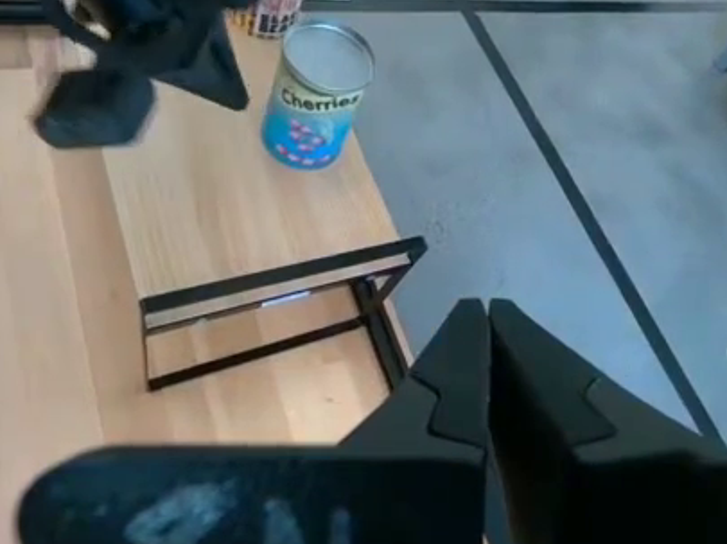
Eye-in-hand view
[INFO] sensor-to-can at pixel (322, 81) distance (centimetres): 40.0
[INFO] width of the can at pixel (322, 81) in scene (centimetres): 6.3
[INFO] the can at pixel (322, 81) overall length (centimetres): 11.2
